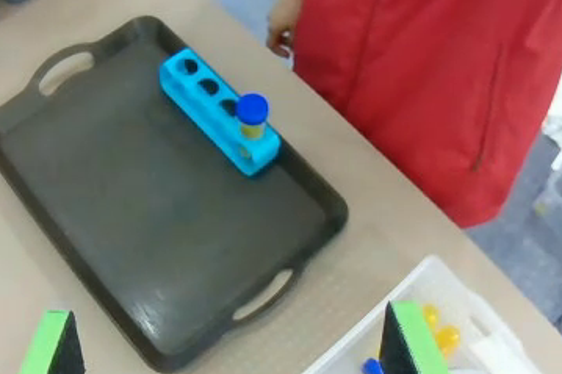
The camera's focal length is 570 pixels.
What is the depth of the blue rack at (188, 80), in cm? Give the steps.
Real size ≈ 17.5 cm
Edges: (167, 59), (268, 161)
Apparent size = √((268 − 167)² + (161 − 59)²) = 144 px
Depth = focal length × real size / apparent size = 570 × 17.5 / 144 = 69.3 cm
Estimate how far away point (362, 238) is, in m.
0.651
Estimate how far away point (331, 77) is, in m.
0.756
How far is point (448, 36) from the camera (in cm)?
56.7
